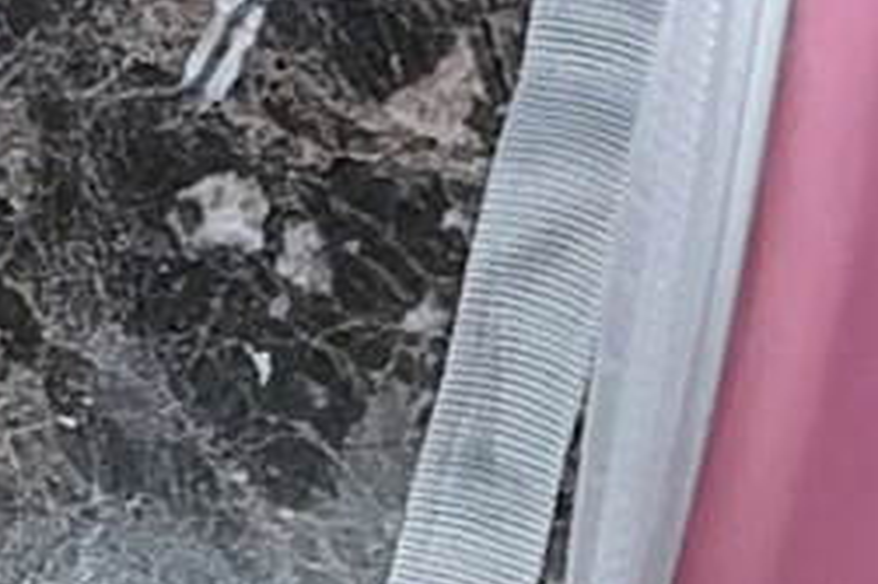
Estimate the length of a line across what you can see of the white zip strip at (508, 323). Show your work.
Physical size ≈ 1.8 cm
Endpoints: (460, 311), (592, 345)
Size in the image = √((592 - 460)² + (345 - 311)²) = 136 px
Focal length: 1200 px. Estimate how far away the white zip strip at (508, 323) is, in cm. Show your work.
Depth = focal length · physical size / size in the image = 1200 · 1.8 / 136 = 15.9 cm
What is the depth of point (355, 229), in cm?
16.3
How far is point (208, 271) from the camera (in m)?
0.17
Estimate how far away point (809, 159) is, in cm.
14.6
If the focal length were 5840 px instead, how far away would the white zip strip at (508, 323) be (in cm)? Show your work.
Depth = focal length · physical size / size in the image = 5840 · 1.8 / 136 = 77.3 cm
